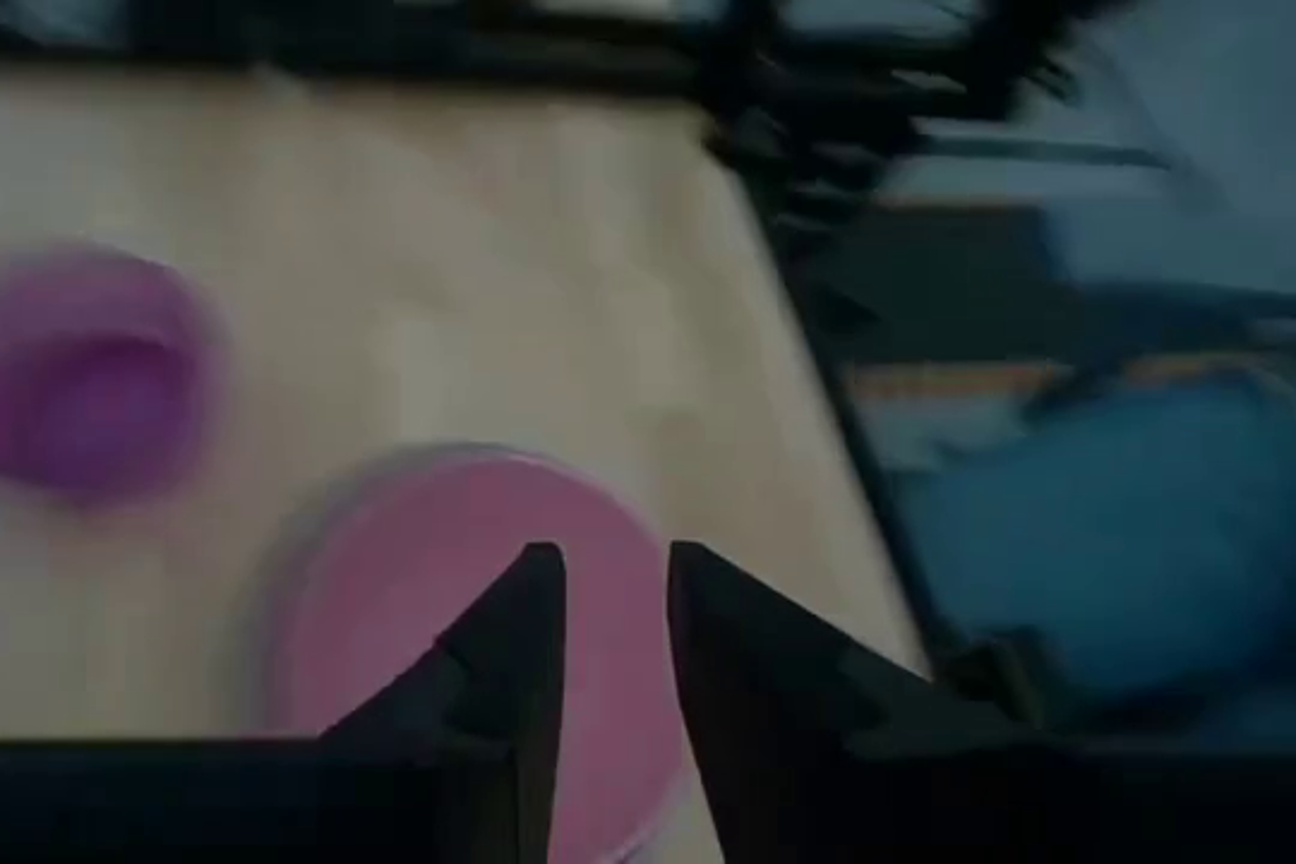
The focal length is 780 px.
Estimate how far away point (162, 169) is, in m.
0.434
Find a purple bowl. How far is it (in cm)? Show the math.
Position in the image: (75, 351)
Edge pixels: (39, 487), (118, 253)
Span in pixels = sqrt((118 - 39)^2 + (487 - 253)^2) = 247 px
True span: about 10.8 cm
Distance = focal length * true span / span in pixels = 780 * 10.8 / 247 = 34.1 cm
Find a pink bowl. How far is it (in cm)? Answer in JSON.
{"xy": [433, 526], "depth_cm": 28.0}
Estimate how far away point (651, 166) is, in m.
0.522
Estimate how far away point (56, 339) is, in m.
0.347
